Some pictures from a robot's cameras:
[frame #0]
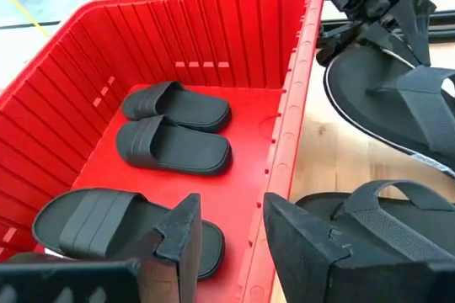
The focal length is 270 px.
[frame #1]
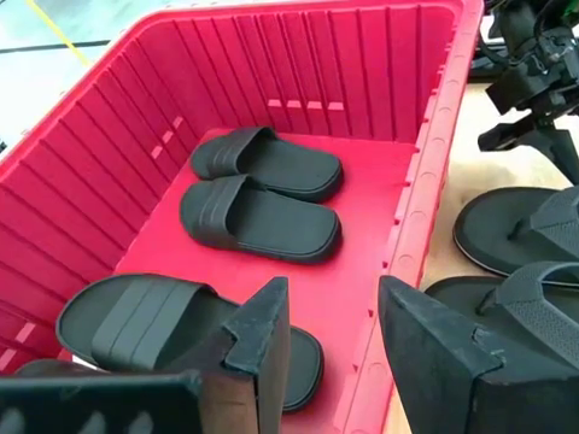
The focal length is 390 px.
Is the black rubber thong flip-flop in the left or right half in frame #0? Right.
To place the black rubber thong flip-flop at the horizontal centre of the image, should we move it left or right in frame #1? Left.
